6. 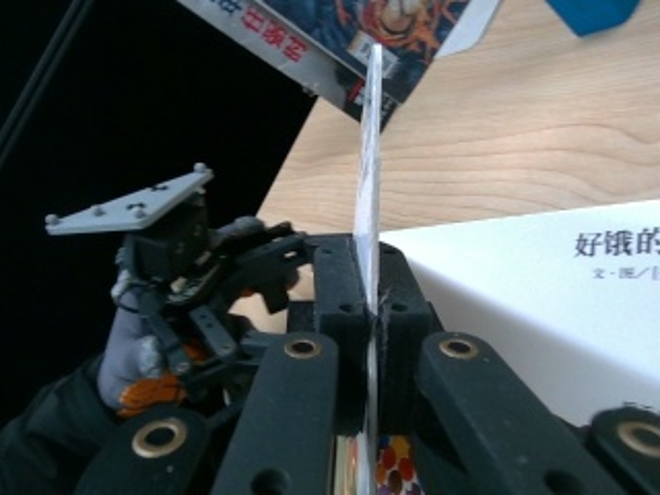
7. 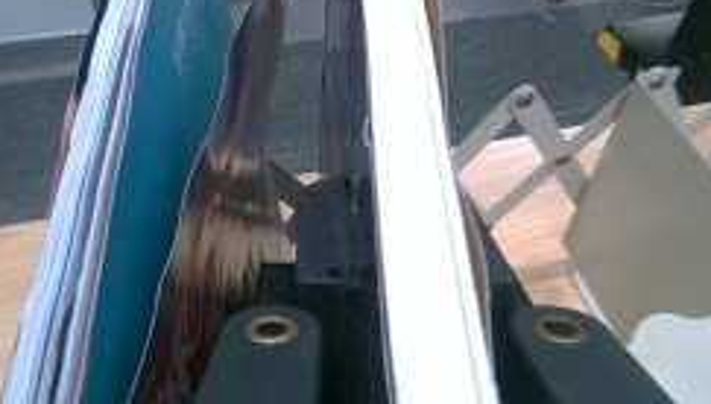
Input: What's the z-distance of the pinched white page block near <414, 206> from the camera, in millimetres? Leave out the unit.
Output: 73
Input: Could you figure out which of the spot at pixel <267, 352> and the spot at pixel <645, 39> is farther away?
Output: spot at pixel <645, 39>
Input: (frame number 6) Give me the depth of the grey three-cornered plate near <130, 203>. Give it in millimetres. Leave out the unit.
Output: 261
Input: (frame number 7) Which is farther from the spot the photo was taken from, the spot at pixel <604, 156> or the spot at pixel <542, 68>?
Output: spot at pixel <542, 68>
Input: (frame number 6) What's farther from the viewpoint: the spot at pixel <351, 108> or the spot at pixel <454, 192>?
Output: spot at pixel <351, 108>
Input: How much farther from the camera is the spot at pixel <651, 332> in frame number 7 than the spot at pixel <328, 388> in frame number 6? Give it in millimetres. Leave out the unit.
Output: 328
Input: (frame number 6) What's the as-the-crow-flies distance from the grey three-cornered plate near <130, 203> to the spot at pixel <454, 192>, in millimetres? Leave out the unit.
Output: 195
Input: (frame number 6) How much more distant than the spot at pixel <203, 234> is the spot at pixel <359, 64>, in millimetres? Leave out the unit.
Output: 92
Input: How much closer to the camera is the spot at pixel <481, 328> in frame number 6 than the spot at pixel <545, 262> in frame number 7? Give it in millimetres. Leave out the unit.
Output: 269
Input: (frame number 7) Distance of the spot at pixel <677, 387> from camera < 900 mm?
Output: yes
